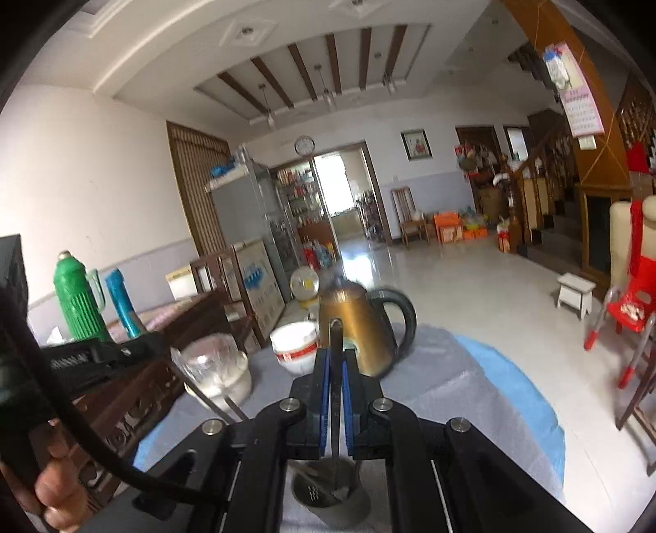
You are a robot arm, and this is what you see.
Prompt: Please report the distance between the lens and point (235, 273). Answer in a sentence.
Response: Seen from the camera, point (235, 273) lies at a depth of 1.60 metres.

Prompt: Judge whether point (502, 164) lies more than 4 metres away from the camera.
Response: no

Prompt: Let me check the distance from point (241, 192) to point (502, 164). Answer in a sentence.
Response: The distance of point (241, 192) from point (502, 164) is about 3.13 metres.

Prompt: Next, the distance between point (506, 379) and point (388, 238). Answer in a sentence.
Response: Point (506, 379) and point (388, 238) sit about 4.38 metres from each other.

